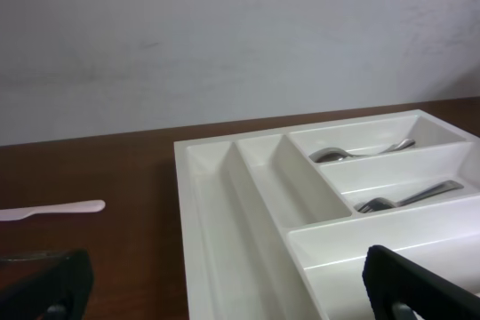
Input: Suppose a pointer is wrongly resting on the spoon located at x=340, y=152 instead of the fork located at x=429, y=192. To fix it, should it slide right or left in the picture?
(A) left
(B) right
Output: B
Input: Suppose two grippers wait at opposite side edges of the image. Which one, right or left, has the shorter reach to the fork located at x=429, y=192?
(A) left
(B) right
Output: B
